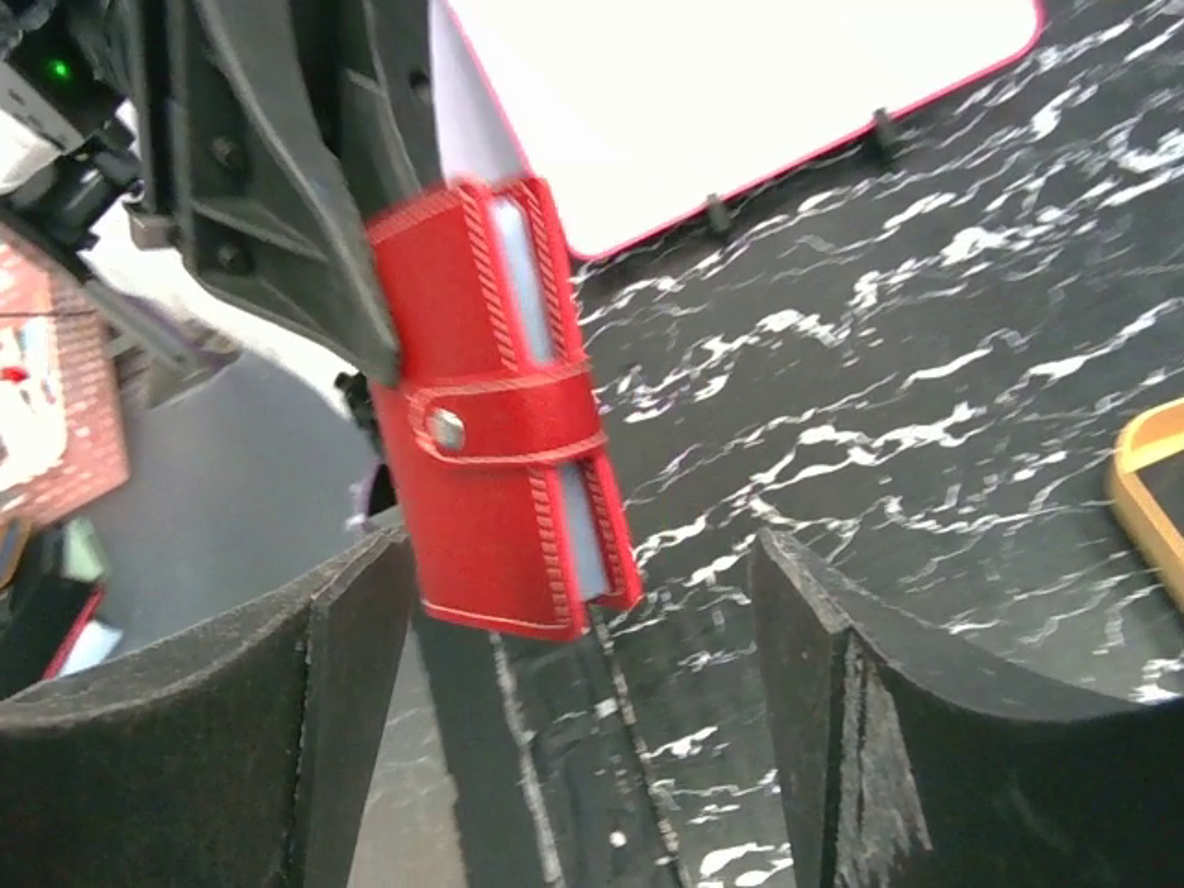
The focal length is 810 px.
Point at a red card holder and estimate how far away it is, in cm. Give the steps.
Location: (489, 420)
Opposite edges: (439, 189), (539, 637)
Apparent size = √((539 − 439)² + (637 − 189)²) = 459 px
Actual size ≈ 10.2 cm
Distance from the camera = focal length × actual size / apparent size = 810 × 10.2 / 459 = 18.0 cm
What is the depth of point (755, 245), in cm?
65.7
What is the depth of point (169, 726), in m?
0.07
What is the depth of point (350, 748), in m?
0.11
